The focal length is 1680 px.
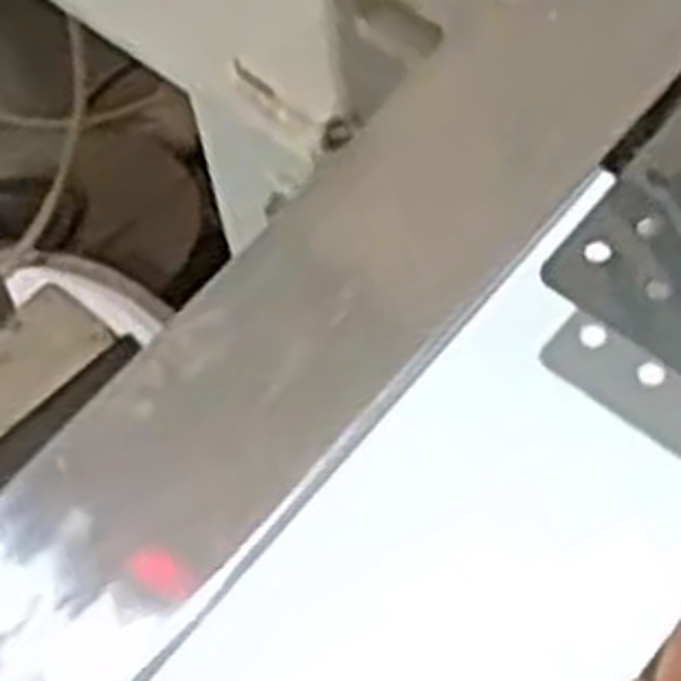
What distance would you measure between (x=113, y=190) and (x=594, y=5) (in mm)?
998

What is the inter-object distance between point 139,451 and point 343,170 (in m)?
0.145

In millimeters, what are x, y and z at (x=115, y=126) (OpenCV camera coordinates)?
(-233, -223, 1780)

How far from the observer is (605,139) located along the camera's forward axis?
0.711 meters

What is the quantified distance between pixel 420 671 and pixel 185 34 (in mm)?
483

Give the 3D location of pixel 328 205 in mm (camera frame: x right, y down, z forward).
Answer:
(-5, -54, 680)

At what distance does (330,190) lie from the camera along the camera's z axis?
0.686 metres

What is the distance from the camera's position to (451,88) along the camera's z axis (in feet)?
2.353

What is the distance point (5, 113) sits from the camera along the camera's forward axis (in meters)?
1.851

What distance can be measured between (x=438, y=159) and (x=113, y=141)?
3.572 feet

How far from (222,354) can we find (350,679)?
271mm

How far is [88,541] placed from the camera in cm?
63.7

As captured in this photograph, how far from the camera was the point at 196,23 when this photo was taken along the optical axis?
112.9 cm

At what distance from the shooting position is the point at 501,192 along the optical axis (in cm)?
70.2

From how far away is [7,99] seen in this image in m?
1.872

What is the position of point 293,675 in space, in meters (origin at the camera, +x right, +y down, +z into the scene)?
(-0.024, 0.170, 0.860)

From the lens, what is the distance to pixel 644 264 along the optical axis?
24.03 inches

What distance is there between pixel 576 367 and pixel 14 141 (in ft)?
4.082
